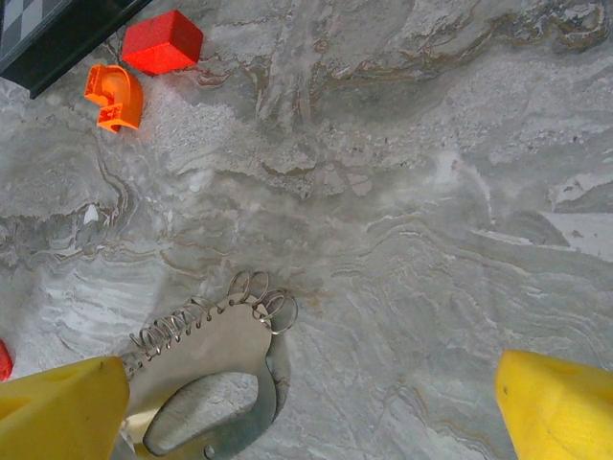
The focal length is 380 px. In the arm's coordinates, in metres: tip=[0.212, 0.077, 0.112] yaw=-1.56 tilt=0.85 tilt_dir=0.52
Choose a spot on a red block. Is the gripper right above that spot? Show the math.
Red block: pixel (163, 43)
Where the gripper would land: (415, 352)
Error right in the picture ≈ -0.159 m
Error up in the picture ≈ 0.223 m
Picture right, in the arm's axes = (cos(yaw), sin(yaw)) = (cos(-1.56), sin(-1.56)) = (0.011, -1.000)
Picture up, in the arm's axes = (-sin(yaw), cos(yaw)) = (1.000, 0.011)
Move = error right × picture right + error up × picture up = -0.159 × (0.011, -1.000) + 0.223 × (1.000, 0.011) = (0.221, 0.161) m
Target = tip + move = (0.212, 0.077) + (0.221, 0.161) = (0.433, 0.238) m
Length of the move = √(0.221² + 0.161²) = 0.273 m
Lined up (within 0.02 m)? 0.273 ≥ 0.02, so no
